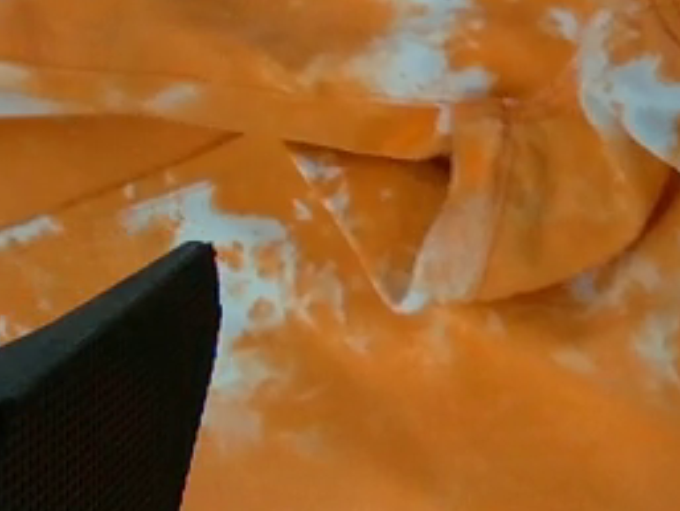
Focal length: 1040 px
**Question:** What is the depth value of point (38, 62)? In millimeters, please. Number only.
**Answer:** 406

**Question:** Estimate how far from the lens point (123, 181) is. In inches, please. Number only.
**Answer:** 17.0

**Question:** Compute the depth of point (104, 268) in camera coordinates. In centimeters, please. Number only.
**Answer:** 43.2

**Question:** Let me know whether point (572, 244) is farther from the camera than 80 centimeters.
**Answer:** No

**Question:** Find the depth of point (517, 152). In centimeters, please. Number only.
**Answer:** 32.0

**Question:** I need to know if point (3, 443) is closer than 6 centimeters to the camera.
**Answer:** No

